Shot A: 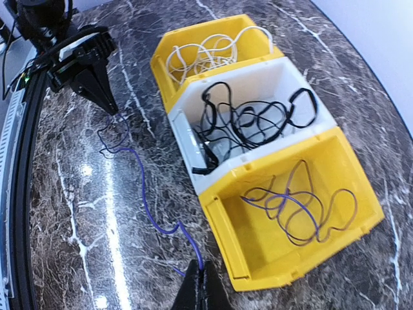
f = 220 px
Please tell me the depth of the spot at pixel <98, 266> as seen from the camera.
25.3 cm
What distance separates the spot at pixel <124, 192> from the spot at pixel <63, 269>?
15.5 cm
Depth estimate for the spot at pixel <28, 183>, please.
30.9 cm
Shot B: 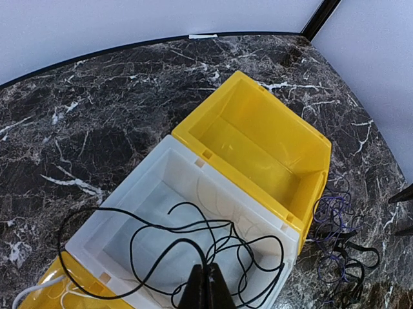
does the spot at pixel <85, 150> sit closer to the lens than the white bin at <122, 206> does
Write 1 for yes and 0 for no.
0
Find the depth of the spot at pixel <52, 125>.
23.4 cm
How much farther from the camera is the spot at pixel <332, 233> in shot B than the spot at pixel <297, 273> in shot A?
9.6 cm
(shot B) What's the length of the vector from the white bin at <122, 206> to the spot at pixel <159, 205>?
7.5 cm
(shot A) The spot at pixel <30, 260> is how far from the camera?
25.5 cm
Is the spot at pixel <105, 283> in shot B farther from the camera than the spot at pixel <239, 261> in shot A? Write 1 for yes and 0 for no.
0
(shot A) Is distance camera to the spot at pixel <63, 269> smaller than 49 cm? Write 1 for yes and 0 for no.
1
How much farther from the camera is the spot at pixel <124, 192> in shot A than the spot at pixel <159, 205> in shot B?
6.6 cm
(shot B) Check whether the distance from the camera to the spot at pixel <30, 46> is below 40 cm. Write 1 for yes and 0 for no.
1
